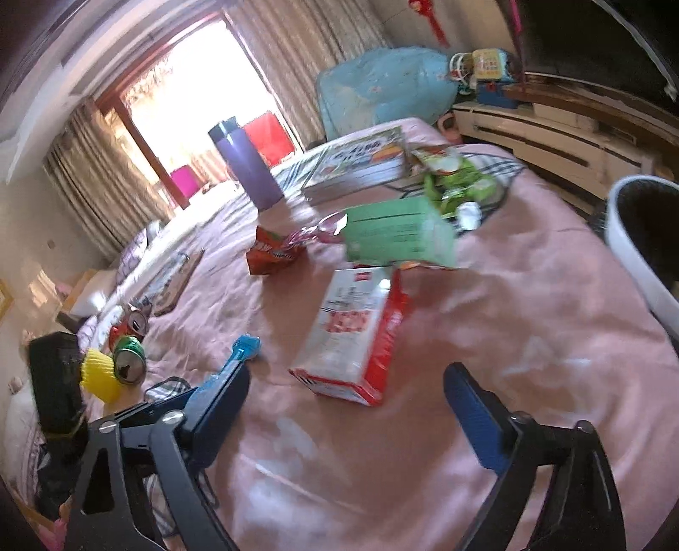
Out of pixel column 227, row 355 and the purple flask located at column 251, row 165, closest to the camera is pixel column 227, row 355.
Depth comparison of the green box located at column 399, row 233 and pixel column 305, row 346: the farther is pixel column 305, row 346.
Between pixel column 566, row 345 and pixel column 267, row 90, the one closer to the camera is pixel column 566, row 345.
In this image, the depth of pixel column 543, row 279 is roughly 14 cm.
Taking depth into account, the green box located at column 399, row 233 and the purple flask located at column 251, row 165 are 41 cm apart.
